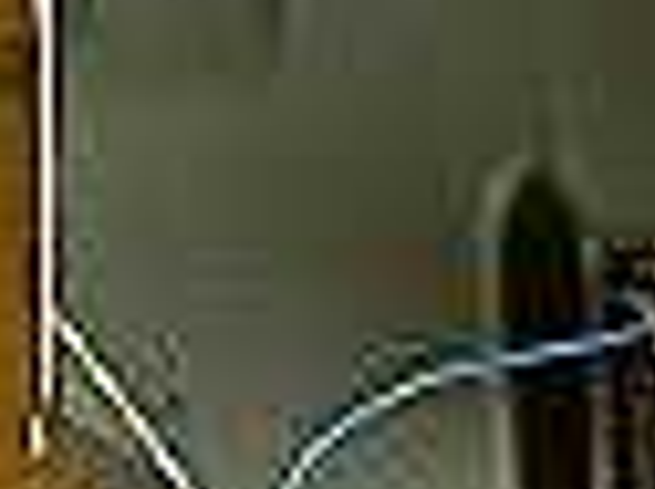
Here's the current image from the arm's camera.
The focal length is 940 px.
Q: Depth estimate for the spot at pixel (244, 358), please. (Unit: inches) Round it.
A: ~16 inches
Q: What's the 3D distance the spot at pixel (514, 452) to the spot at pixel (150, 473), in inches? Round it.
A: ~6 inches
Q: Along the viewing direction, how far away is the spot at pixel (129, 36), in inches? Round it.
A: ~17 inches
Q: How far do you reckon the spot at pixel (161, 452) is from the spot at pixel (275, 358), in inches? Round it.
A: ~2 inches
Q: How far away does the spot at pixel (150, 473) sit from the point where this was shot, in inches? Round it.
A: ~16 inches
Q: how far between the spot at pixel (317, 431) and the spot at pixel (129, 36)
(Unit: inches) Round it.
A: ~7 inches
